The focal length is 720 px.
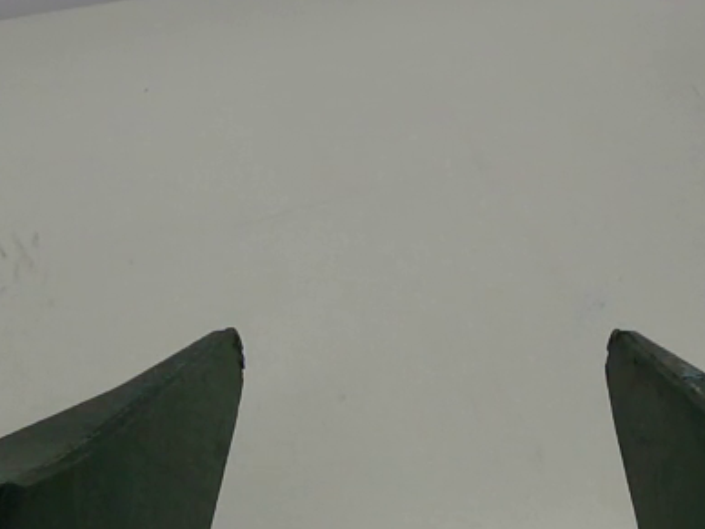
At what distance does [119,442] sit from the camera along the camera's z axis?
0.096 metres

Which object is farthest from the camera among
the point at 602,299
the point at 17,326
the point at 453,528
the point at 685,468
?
the point at 602,299

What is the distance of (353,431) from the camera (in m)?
0.409

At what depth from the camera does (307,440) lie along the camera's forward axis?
40.6cm

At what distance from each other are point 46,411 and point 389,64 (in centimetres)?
35.8

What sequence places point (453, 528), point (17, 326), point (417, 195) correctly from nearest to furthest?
point (453, 528), point (17, 326), point (417, 195)

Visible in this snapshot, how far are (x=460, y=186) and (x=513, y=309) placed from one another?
0.106 meters

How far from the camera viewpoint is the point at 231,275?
18.25 inches

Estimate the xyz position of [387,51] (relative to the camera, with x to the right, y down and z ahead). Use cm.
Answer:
(3.0, -17.6, 59.0)

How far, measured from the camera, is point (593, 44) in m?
0.613

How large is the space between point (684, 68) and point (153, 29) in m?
0.452

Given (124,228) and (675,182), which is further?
(675,182)

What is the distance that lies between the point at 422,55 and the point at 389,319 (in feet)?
0.828

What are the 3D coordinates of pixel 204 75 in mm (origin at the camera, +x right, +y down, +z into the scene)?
(-112, -145, 562)

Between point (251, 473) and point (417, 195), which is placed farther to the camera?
point (417, 195)

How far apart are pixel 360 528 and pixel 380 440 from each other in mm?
49

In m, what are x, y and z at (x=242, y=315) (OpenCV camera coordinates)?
(-0.066, 0.031, 0.448)

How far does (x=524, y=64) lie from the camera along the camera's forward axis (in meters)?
0.593

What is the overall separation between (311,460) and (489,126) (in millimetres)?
294

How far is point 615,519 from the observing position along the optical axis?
38.6 centimetres

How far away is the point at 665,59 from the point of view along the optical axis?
0.610m

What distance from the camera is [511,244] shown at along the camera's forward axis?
19.22 inches

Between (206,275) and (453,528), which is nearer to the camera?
(453,528)
